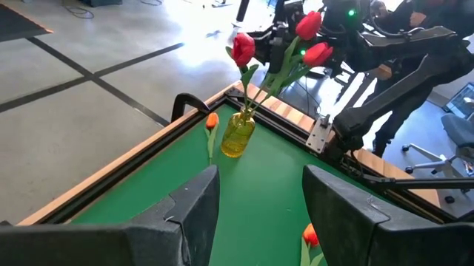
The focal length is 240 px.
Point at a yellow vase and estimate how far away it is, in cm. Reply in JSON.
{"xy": [241, 126], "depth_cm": 55.2}
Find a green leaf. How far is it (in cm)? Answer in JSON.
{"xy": [305, 251], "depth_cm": 46.3}
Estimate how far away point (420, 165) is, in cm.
232.0
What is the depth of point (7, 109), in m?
1.49
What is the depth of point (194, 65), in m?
2.59
